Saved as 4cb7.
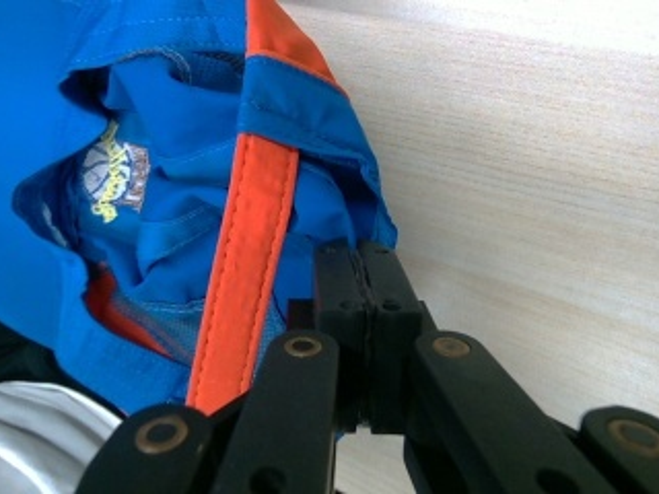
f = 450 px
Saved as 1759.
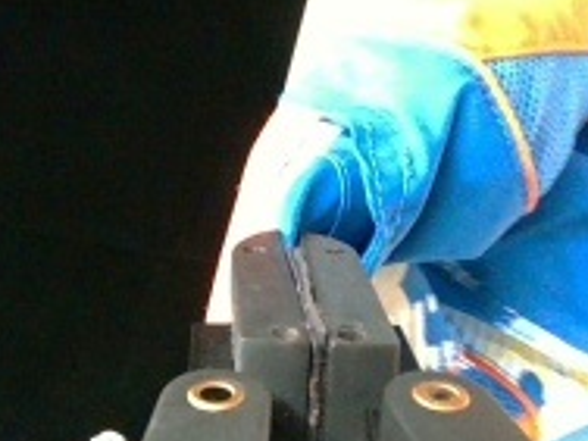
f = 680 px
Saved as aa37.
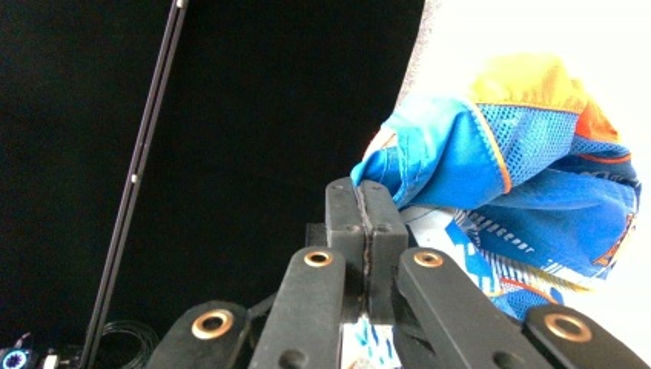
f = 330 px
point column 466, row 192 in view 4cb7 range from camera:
6.4 inches
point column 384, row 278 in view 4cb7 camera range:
3.7 inches
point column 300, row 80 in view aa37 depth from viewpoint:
43.6 inches
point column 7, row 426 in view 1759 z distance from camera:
45.8 inches
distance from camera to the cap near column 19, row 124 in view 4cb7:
8.1 inches
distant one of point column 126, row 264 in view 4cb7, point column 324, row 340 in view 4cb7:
Point column 126, row 264 in view 4cb7
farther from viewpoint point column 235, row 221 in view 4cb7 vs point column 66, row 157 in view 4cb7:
Point column 66, row 157 in view 4cb7
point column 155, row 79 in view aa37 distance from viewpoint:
36.8 inches
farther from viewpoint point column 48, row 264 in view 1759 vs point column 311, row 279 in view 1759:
Point column 48, row 264 in view 1759
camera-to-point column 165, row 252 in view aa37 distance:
44.3 inches
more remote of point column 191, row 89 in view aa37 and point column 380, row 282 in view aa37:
Point column 191, row 89 in view aa37
